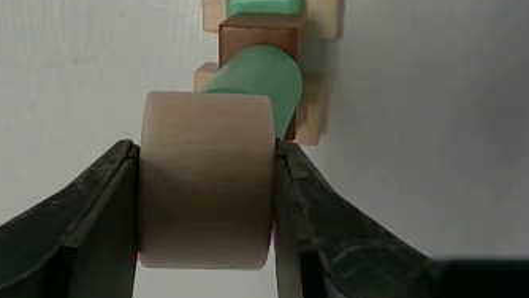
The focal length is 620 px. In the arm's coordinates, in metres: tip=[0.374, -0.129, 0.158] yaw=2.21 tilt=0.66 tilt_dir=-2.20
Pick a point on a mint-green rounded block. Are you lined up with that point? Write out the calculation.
Mint-green rounded block: at (262, 68)
Spot straight below the gripper: (208, 156)
Gap right in the image ≈ 0.002 m
Gap up in the image ≈ 0.007 m
Image right, in the arm's axes = (cos(yaw), sin(yaw)) = (cos(2.21), sin(2.21)) = (-0.597, 0.803)
Image up, in the arm's axes = (-sin(yaw), cos(yaw)) = (-0.803, -0.597)
Move = gap right × image right + gap up × image up = 0.002 × (-0.597, 0.803) + 0.007 × (-0.803, -0.597) = (-0.007, -0.003) m
Goal = tip + move = (0.374, -0.129) + (-0.007, -0.003) = (0.367, -0.132) m
Distance to move = √((-0.007)² + (-0.003)²) = 0.008 m
Lined up (within 0.02 m)? 0.008 < 0.02, so yes
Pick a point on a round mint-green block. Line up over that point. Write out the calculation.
Round mint-green block: at (254, 2)
Spot straight below the gripper: (208, 156)
Gap right in the image ≈ -0.012 m (as if seen from straight overhead; perspective puts the point's pixel right of the landing spot)
Gap up in the image ≈ 0.022 m
Image right, in the arm's axes = (cos(yaw), sin(yaw)) = (cos(2.21), sin(2.21)) = (-0.597, 0.803)
Image up, in the arm's axes = (-sin(yaw), cos(yaw)) = (-0.803, -0.597)
Move = gap right × image right + gap up × image up = -0.012 × (-0.597, 0.803) + 0.022 × (-0.803, -0.597) = (-0.011, -0.023) m
Goal = tip + move = (0.374, -0.129) + (-0.011, -0.023) = (0.363, -0.152) m
Distance to move = √((-0.011)² + (-0.023)²) = 0.025 m
Already lined up (within 0.02 m)? 0.025 ≥ 0.02, so no
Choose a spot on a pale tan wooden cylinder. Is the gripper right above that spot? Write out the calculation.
Pale tan wooden cylinder: at (205, 200)
Spot straight below the gripper: (208, 156)
Gap right in the image ≈ 0.005 m
Gap up in the image ≈ -0.003 m
Image right, in the arm's axes = (cos(yaw), sin(yaw)) = (cos(2.21), sin(2.21)) = (-0.597, 0.803)
Image up, in the arm's axes = (-sin(yaw), cos(yaw)) = (-0.803, -0.597)
Move = gap right × image right + gap up × image up = 0.005 × (-0.597, 0.803) + (-0.003) × (-0.803, -0.597) = (-0.001, 0.006) m
Goal = tip + move = (0.374, -0.129) + (-0.001, 0.006) = (0.373, -0.123) m
Distance to move = √((-0.001)² + 0.006²) = 0.006 m
Lined up (within 0.02 m)? 0.006 < 0.02, so yes
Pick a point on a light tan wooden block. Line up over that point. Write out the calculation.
Light tan wooden block: at (311, 111)
Spot straight below the gripper: (208, 156)
Gap right in the image ≈ 0.011 m
Gap up in the image ≈ -0.029 m (as if seen from straight overhead; perspective puts the point's pixel above the landing spot)
Image right, in the arm's axes = (cos(yaw), sin(yaw)) = (cos(2.21), sin(2.21)) = (-0.597, 0.803)
Image up, in the arm's axes = (-sin(yaw), cos(yaw)) = (-0.803, -0.597)
Move = gap right × image right + gap up × image up = 0.011 × (-0.597, 0.803) + (-0.029) × (-0.803, -0.597) = (0.017, 0.026) m
Goal = tip + move = (0.374, -0.129) + (0.017, 0.026) = (0.391, -0.103) m
Distance to move = √(0.017² + 0.026²) = 0.031 m
Already lined up (within 0.02 m)? 0.031 ≥ 0.02, so no
